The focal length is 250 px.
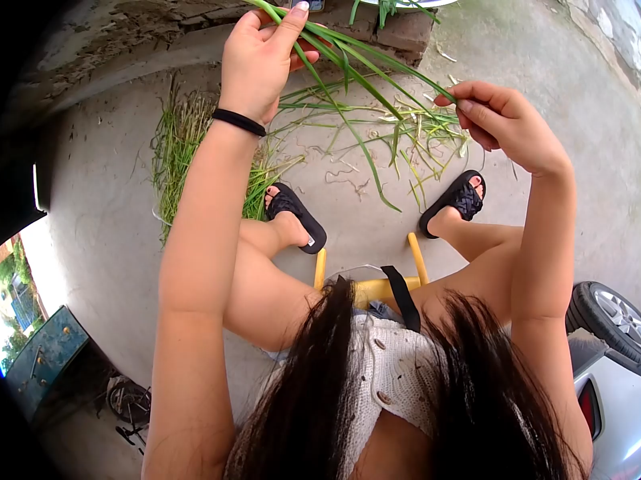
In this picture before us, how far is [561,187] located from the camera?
13.7 centimetres

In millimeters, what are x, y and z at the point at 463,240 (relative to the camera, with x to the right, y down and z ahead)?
(288, 1, 437)

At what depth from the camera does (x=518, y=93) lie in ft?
0.432

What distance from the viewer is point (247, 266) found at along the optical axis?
328 mm

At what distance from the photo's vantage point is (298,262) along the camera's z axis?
2.708ft

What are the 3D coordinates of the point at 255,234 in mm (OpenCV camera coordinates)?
(-108, -10, 402)

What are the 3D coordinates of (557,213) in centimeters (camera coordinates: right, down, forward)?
(22.1, -2.6, 15.0)

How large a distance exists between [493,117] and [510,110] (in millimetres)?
18

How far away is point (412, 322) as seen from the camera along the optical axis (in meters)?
0.387

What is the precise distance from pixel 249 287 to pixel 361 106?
56.1cm

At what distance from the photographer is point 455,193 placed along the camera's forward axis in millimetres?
595

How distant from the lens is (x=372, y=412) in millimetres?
176

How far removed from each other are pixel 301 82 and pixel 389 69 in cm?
25.5

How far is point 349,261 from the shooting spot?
799 mm

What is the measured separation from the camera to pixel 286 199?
0.697 meters
